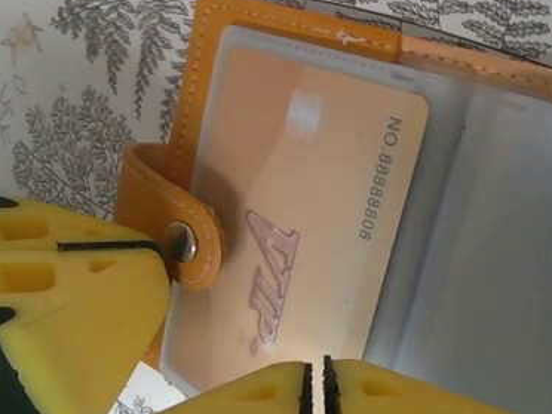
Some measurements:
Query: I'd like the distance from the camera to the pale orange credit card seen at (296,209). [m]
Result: 0.125
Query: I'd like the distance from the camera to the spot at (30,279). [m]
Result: 0.119
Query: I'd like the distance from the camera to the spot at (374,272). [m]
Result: 0.114
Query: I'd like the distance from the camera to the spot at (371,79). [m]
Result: 0.110
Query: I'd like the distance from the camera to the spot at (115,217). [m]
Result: 0.153
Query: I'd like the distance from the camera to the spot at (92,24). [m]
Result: 0.177
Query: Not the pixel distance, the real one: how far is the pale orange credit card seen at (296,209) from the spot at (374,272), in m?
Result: 0.022
